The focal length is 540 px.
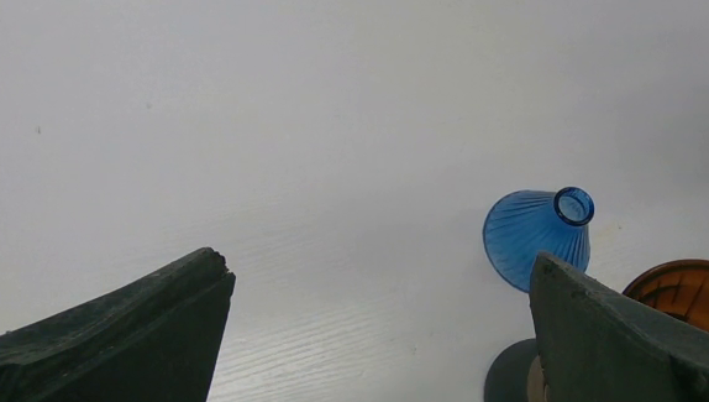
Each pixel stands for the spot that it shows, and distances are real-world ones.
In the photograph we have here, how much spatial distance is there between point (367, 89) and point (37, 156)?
287mm

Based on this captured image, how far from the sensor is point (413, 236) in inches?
17.72

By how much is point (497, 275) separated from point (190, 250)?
25.0 cm

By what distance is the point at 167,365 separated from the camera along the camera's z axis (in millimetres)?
112

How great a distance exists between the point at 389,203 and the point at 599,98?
0.801 ft

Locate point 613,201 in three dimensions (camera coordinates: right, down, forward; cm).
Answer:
(23.7, 0.0, 47.2)

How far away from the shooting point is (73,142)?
469mm

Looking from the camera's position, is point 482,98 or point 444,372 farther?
point 482,98

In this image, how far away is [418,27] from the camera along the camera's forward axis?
1.762 ft

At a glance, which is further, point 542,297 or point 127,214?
point 127,214

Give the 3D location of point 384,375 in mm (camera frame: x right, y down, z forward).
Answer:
(24, 132, 405)

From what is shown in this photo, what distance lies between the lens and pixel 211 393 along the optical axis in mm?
396

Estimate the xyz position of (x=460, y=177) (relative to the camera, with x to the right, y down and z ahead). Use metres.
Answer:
(0.095, -0.021, 0.474)

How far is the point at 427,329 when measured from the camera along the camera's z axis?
1.378 feet

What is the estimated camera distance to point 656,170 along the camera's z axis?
48.8cm

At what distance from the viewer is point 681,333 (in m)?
0.085

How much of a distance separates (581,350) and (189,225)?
15.20 inches

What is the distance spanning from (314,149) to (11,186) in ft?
0.805

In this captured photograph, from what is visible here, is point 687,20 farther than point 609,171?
Yes

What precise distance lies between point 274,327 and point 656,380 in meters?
0.367

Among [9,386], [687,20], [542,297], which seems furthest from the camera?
[687,20]

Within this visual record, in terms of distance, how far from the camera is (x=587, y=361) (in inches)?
3.90

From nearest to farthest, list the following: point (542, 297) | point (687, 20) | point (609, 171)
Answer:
1. point (542, 297)
2. point (609, 171)
3. point (687, 20)
